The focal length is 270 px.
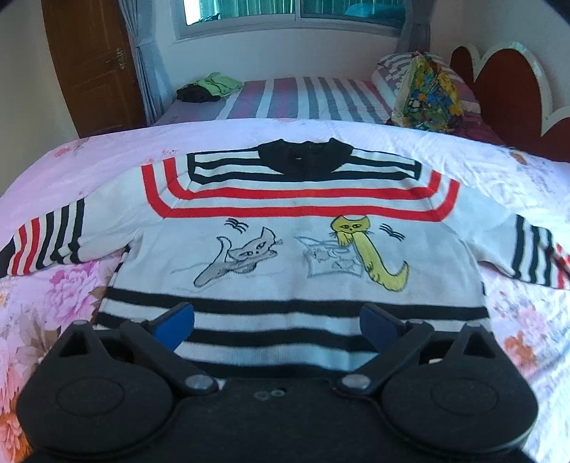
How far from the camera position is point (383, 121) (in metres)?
1.141

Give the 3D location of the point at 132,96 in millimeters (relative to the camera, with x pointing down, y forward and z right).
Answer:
(-1081, 1658, -1187)

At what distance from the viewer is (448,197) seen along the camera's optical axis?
13.71 inches

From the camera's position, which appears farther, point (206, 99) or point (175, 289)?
point (206, 99)

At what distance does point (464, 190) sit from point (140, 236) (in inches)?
19.43

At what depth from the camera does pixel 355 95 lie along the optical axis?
1377 millimetres

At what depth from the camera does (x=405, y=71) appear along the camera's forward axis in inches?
45.79

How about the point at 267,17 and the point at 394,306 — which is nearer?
the point at 394,306

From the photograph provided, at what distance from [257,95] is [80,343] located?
1559 millimetres

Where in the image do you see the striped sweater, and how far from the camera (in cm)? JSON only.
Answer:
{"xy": [296, 250], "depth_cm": 29.1}

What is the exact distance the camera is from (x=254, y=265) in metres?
0.278

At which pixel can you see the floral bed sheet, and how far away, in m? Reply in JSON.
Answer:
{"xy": [53, 296], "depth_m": 0.243}

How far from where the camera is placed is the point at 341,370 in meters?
0.198

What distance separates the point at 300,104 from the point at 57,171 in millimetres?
1150

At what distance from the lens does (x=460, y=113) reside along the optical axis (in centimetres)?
101.7

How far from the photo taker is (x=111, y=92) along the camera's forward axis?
1.598 metres

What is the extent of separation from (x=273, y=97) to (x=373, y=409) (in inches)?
60.09

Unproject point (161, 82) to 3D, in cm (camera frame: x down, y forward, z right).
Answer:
(-107.3, 154.0, -87.0)

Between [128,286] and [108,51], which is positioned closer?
[128,286]
